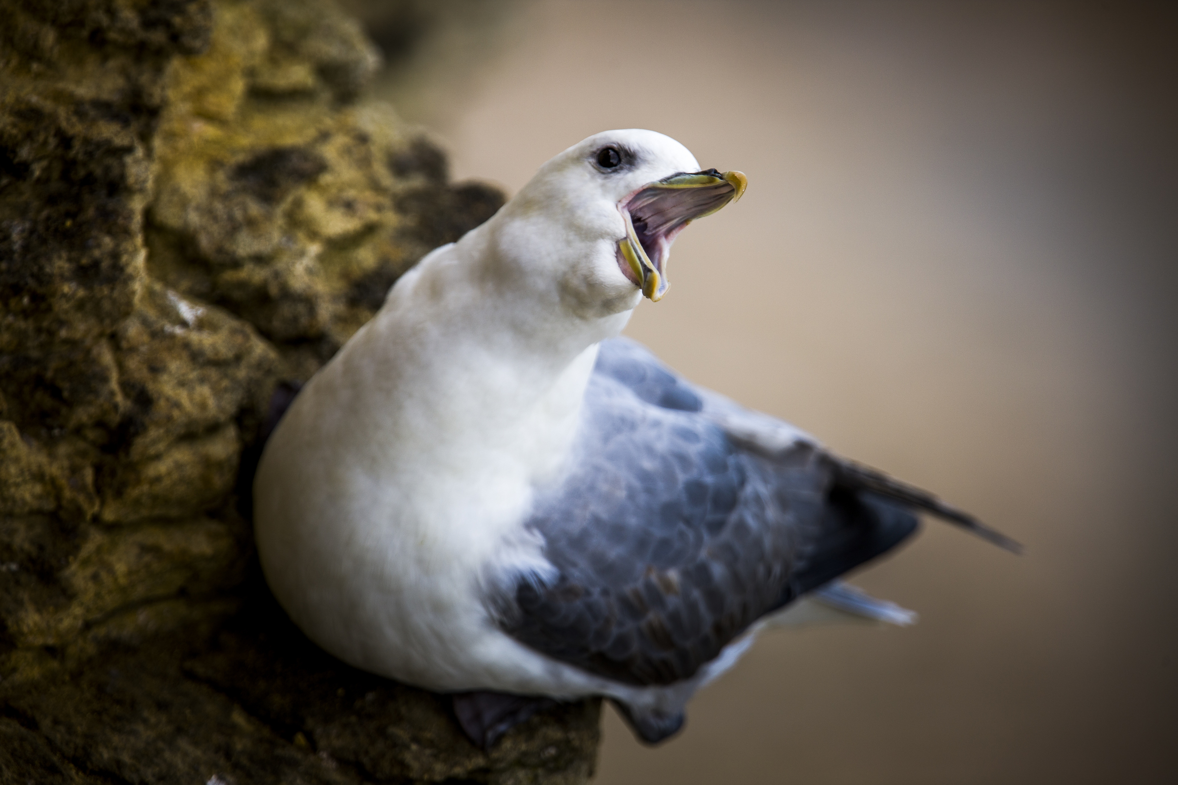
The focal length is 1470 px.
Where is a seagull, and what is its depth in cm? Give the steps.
Location: (560, 471)
Endpoints: (271, 441), (1013, 547)
Size in the image = sqrt((1013 - 271)^2 + (547 - 441)^2) = 750 px
Real size ≈ 31.0 cm
Depth = focal length * real size / size in the image = 1470 * 31.0 / 750 = 60.8 cm
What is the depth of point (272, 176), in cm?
72.0
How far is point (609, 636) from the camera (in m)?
0.62
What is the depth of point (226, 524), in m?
0.66
